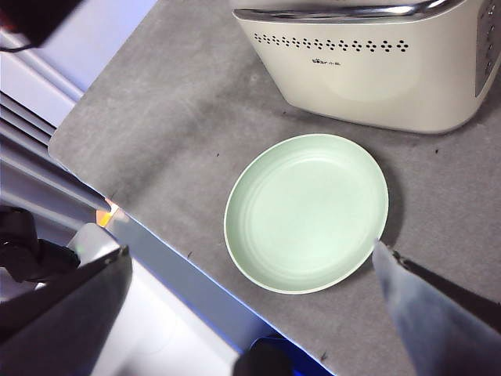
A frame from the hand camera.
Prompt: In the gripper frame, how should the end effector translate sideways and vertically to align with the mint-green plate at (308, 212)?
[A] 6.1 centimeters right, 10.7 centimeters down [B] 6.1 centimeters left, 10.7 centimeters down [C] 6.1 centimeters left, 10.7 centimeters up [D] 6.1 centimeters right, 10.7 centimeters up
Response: A

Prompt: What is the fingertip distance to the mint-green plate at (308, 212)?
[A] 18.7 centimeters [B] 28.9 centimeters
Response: B

